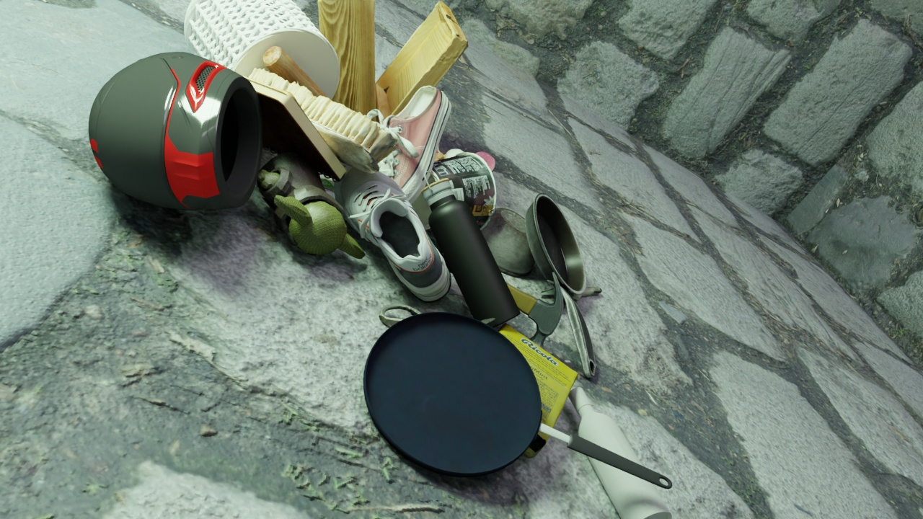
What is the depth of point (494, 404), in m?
0.708
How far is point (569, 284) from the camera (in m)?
1.065
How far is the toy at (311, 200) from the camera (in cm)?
85.7
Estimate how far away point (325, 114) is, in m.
0.894
